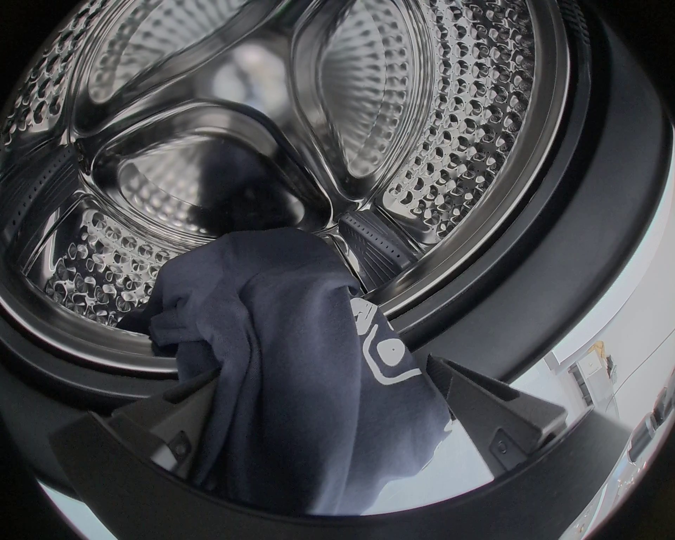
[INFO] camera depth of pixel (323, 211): 31.0 centimeters
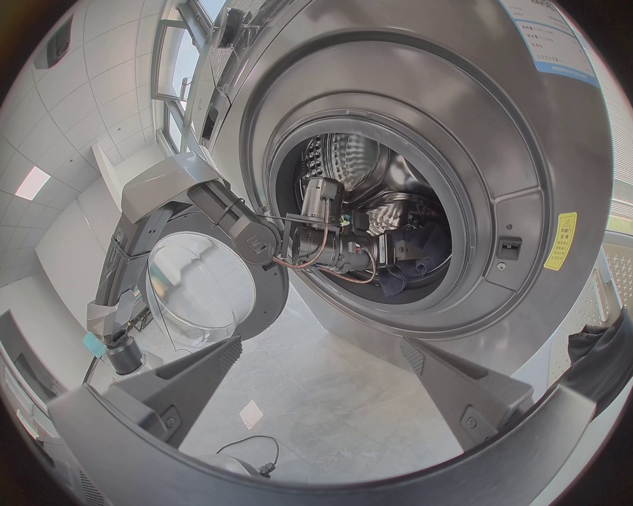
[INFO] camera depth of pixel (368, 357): 50.4 centimeters
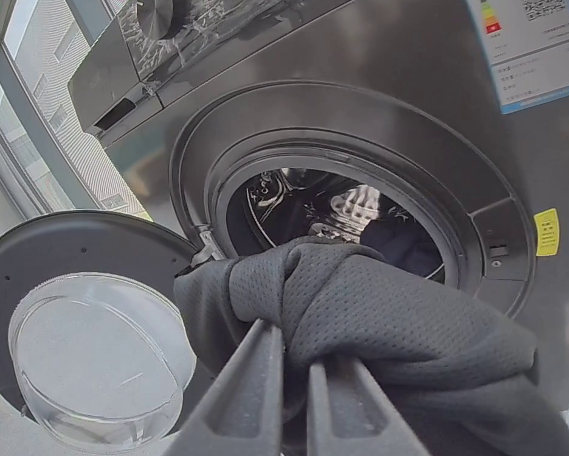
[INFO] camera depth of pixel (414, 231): 50.5 centimeters
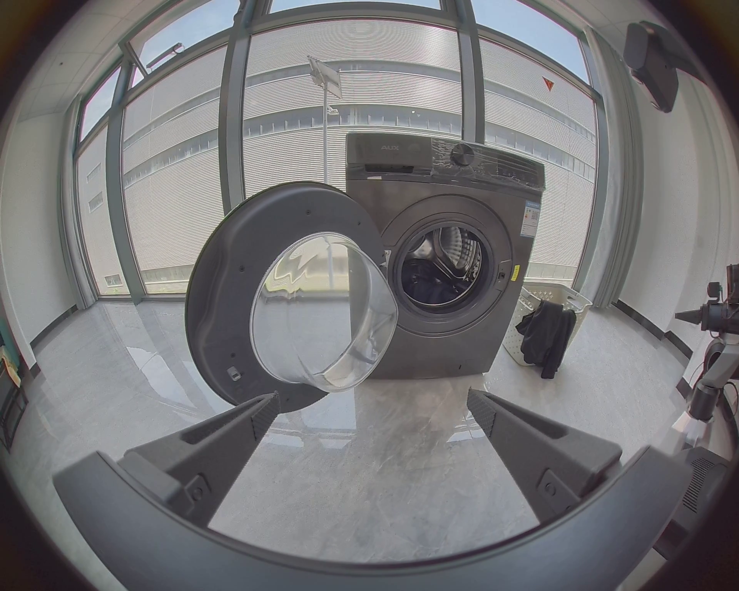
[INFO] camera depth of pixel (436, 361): 72.2 centimeters
